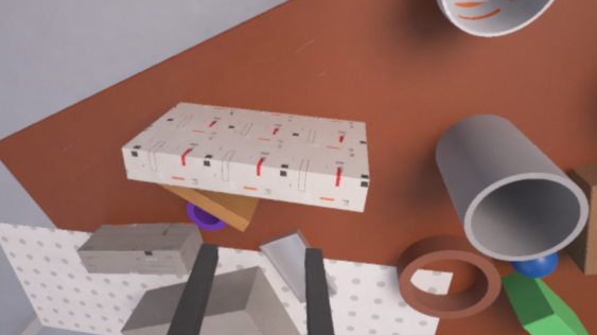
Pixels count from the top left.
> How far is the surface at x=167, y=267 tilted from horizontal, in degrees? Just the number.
0
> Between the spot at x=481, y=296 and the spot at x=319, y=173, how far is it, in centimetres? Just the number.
26.1
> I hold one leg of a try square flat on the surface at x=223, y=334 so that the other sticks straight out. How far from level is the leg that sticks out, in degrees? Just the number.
90
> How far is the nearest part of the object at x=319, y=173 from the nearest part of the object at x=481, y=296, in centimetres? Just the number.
12.5
